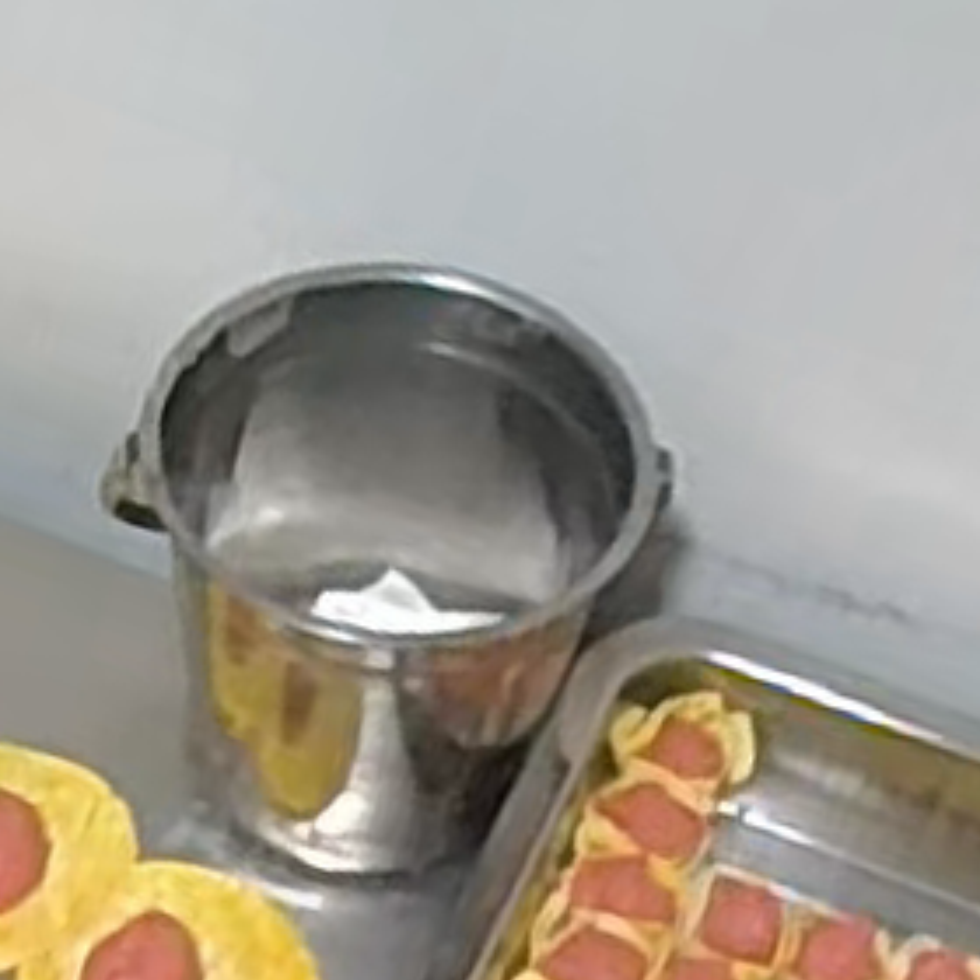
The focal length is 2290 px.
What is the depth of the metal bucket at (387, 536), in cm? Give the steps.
Edge pixels: (387, 264), (387, 884)
Actual span ≈ 18.1 cm
Span in the image = 884 − 264 = 620 px
Distance = focal length × actual span / span in the image = 2290 × 18.1 / 620 = 66.9 cm
